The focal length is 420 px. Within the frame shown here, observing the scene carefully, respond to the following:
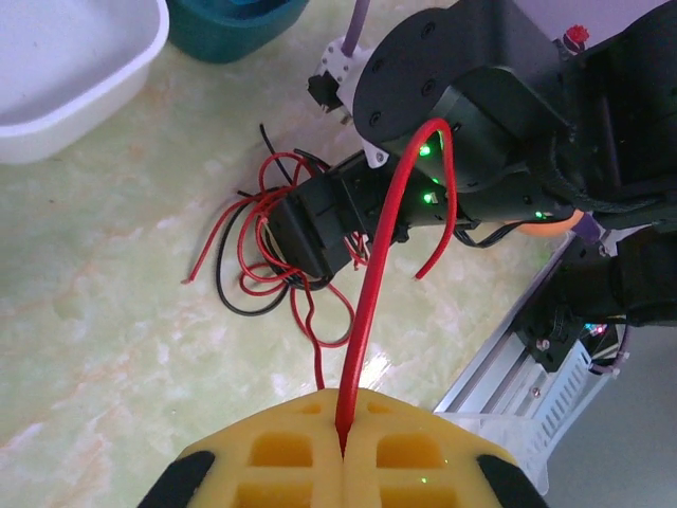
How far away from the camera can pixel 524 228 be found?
1.375 ft

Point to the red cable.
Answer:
(372, 286)

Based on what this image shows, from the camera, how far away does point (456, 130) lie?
0.523 feet

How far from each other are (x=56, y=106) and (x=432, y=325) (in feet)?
1.128

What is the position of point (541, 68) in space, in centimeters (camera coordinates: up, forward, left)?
(6.9, 15.3, -7.5)

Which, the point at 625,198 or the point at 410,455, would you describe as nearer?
the point at 410,455

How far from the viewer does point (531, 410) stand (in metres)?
0.415

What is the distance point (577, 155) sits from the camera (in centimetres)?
16.5

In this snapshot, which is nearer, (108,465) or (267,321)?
(108,465)

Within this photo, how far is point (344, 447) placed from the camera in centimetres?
6.6

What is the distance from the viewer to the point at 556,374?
1.456ft

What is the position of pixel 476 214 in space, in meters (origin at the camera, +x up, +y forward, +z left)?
(0.022, 0.231, -0.077)

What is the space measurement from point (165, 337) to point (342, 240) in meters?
0.137

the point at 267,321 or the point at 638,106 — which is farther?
the point at 267,321

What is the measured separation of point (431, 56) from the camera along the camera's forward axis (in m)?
0.156

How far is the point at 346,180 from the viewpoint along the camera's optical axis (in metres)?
0.254

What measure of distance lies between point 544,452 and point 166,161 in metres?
0.434
